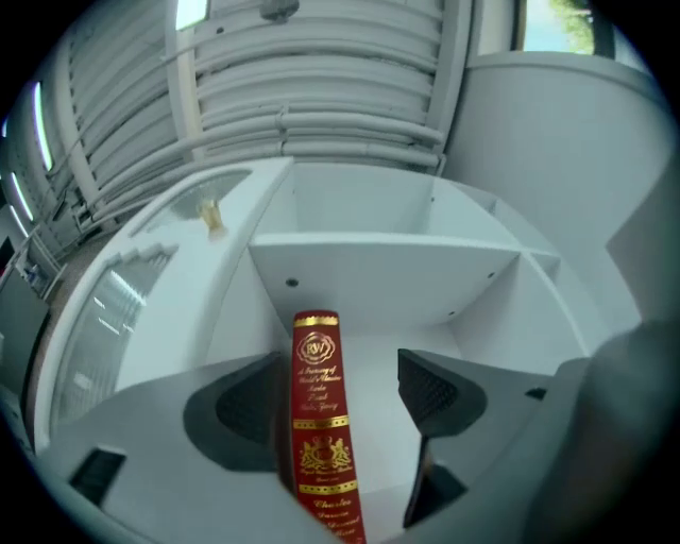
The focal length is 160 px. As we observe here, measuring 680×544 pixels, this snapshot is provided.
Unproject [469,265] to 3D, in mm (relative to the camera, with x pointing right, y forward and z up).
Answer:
(179, 189, 10)

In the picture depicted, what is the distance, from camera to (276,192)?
0.215m

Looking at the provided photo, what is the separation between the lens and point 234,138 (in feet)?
2.234

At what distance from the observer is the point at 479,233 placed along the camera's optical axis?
10.39 inches

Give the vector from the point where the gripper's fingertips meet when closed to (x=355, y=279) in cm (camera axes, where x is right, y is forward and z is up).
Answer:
(0.9, 7.3, 4.4)

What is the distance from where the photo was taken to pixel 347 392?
0.793ft

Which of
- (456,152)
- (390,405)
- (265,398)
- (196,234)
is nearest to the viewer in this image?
(265,398)

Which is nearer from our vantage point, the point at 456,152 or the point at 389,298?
the point at 389,298

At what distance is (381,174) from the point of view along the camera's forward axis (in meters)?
0.368

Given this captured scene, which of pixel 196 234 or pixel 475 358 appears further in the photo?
pixel 475 358

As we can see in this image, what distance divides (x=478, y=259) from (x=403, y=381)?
0.207 meters

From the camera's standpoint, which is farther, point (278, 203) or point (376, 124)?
point (376, 124)

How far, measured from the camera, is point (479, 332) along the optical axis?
0.863 ft

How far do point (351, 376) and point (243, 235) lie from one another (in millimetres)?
280

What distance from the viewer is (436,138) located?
71.0 centimetres

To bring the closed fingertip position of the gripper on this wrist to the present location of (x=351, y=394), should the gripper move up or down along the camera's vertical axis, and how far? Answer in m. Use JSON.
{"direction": "down", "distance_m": 0.161}

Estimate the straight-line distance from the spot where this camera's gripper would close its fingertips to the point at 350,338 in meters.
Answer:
0.214

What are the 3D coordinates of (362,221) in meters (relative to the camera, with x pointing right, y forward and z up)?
(0.065, 0.458, 0.150)

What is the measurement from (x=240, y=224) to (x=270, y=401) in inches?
5.18

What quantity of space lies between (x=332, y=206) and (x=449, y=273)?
333 mm

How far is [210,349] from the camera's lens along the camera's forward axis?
7.5 cm

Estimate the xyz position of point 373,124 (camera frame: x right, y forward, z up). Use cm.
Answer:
(17.5, 67.2, 79.4)

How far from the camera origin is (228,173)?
28.0 cm

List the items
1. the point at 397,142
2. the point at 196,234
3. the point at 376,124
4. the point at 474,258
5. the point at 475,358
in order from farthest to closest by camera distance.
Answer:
the point at 397,142, the point at 376,124, the point at 475,358, the point at 474,258, the point at 196,234

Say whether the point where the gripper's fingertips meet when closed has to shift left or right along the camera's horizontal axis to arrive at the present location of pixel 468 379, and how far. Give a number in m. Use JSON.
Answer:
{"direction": "right", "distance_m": 0.032}

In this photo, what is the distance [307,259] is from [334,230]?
0.332 metres

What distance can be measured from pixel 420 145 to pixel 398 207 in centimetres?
99.2
